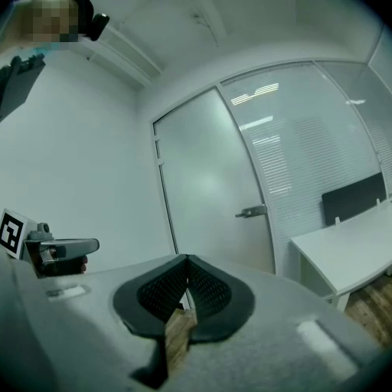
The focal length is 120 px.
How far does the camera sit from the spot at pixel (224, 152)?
92.0 centimetres.
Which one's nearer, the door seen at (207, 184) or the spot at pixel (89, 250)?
The spot at pixel (89, 250).
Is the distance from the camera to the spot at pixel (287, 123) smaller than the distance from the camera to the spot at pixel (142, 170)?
Yes.
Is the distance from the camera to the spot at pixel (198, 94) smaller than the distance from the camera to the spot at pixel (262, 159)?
No.
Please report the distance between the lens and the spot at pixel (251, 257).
80.5 centimetres.
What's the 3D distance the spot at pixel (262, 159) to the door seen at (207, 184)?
48.5 centimetres.
